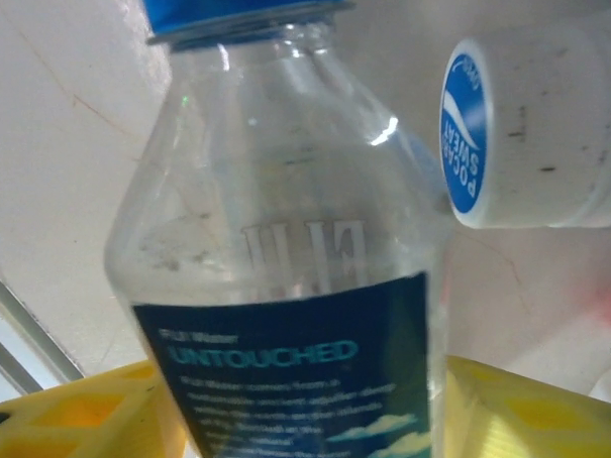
The camera's distance to the spot at (71, 301) is greater than its distance to the spot at (476, 387) by 2 inches.
Between the spot at (541, 333) and the spot at (578, 398), the one more in the foreground is the spot at (578, 398).
Of the spot at (416, 291) and the spot at (46, 206), the camera is farther from the spot at (46, 206).
